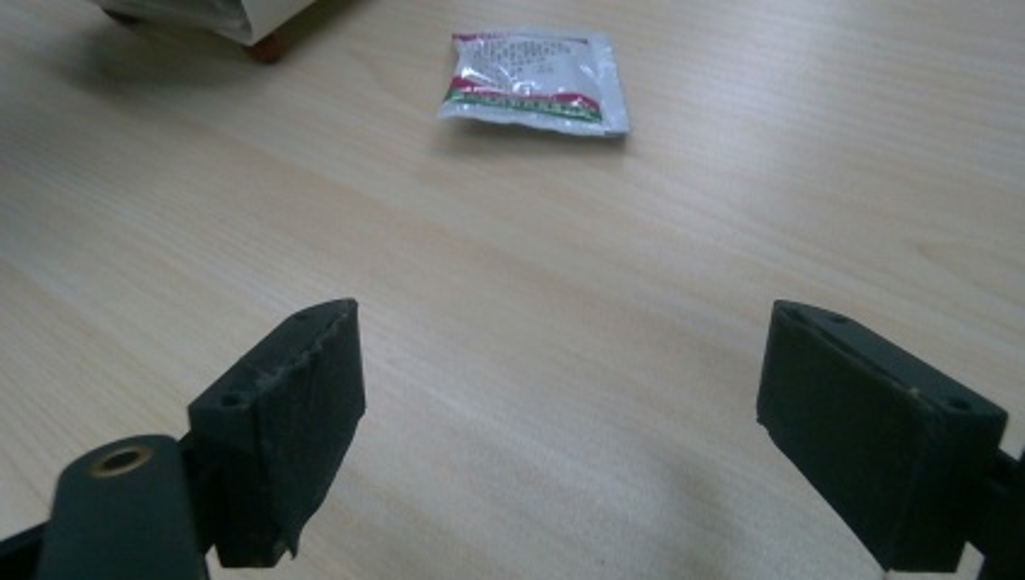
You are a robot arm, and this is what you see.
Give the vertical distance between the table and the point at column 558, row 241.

Its height is 0.000 m.

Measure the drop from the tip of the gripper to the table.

The tips are 0.029 m up.

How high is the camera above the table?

The camera is at 0.124 m.

